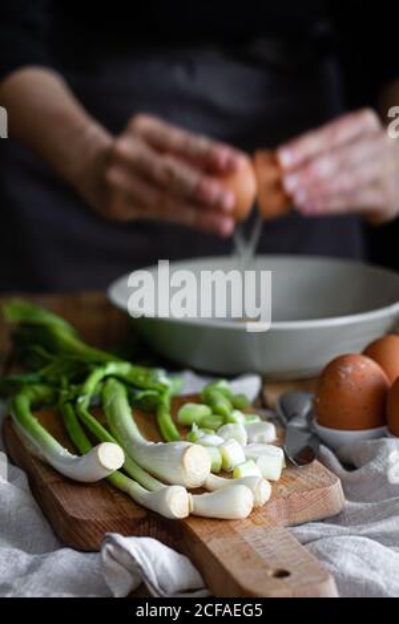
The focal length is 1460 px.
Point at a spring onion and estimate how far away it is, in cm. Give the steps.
Position in the image: (133, 489)
Edges: (60, 408), (185, 517)
Size in pixels = sqrt((185 - 60)^2 + (517 - 408)^2) = 166 px
True size ≈ 9.1 cm
Distance = focal length * true size / size in pixels = 1460 * 9.1 / 166 = 80.0 cm
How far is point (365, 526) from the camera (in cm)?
82.1
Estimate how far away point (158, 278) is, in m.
1.16
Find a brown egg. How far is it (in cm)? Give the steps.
Position in the image: (351, 393)
Edges: (337, 428), (367, 357)
Size in pixels = sqrt((367 - 337)^2 + (428 - 357)^2) = 77 px
True size ≈ 4.7 cm
Distance = focal length * true size / size in pixels = 1460 * 4.7 / 77 = 89.1 cm
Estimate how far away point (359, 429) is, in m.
0.90
